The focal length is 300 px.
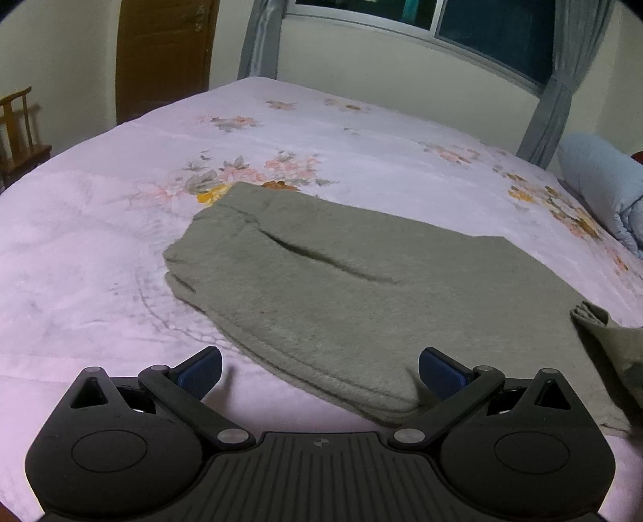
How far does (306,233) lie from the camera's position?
265 mm

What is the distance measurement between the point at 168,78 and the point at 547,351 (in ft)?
7.092

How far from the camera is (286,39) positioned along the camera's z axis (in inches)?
50.52

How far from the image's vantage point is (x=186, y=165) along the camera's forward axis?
0.376 m

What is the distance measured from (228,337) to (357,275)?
0.119m

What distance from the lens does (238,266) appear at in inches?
7.39

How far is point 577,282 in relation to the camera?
1.175ft

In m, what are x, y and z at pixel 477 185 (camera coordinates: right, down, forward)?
(0.321, -0.193, 0.546)

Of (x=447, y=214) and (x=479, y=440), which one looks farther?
(x=447, y=214)

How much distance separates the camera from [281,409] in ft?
0.528

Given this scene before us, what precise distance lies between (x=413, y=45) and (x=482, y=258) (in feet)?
5.200

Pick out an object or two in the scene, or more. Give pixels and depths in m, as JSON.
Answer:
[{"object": "door", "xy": [160, 52], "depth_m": 1.289}, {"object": "bedspread", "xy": [100, 241], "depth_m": 0.232}]

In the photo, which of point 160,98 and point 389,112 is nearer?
point 389,112

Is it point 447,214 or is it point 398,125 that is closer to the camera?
point 447,214

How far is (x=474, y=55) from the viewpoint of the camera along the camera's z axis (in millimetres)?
1189

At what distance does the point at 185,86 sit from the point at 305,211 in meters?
1.825

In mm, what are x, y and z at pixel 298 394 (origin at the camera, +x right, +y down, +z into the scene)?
(-15, 69, 171)

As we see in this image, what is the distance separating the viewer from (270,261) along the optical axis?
0.672 feet
